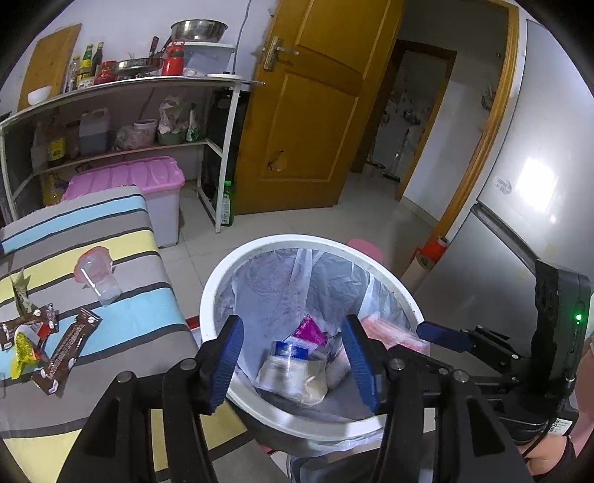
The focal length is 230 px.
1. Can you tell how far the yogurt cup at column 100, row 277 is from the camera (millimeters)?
Approximately 163 mm.
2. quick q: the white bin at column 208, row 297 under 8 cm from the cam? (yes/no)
No.
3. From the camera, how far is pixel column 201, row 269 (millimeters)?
Approximately 894 mm.
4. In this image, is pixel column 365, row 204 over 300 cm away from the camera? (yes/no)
No.
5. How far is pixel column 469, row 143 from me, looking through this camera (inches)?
Approximately 58.5 in.
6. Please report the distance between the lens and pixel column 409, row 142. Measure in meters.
Approximately 2.959 m.
